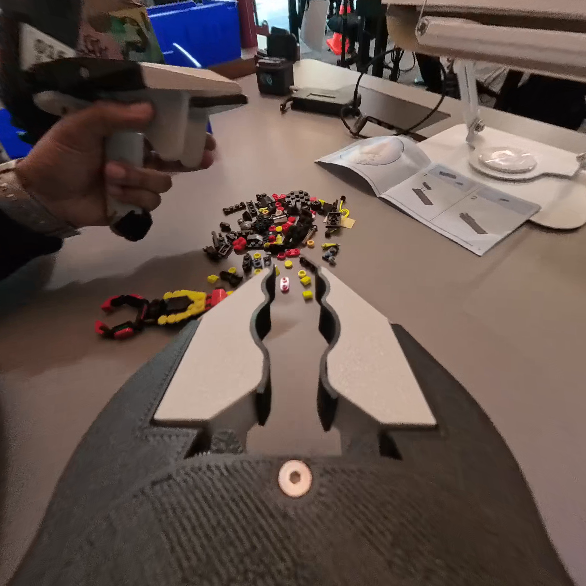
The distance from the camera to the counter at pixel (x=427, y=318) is 9 inches.
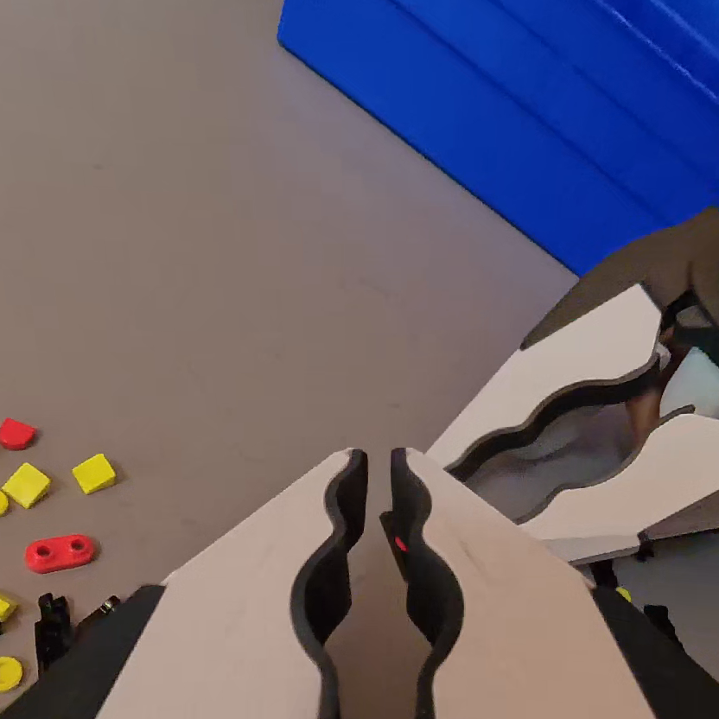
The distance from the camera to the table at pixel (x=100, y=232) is 10 inches.
